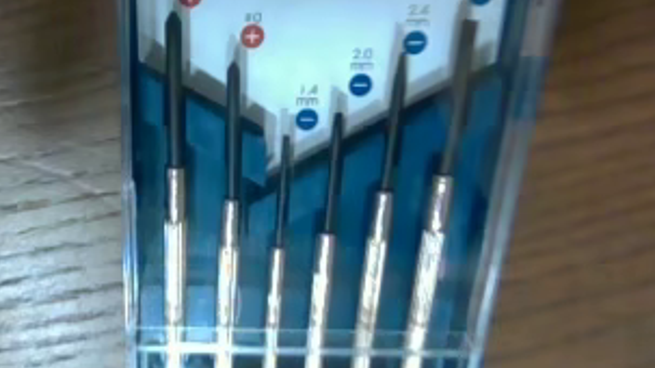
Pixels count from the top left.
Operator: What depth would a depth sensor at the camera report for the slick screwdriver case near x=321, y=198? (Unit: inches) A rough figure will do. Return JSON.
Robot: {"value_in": 6}
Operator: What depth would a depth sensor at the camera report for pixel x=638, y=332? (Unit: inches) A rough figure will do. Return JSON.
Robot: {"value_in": 7}
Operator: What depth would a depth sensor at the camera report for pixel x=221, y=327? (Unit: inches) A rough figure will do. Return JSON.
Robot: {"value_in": 6}
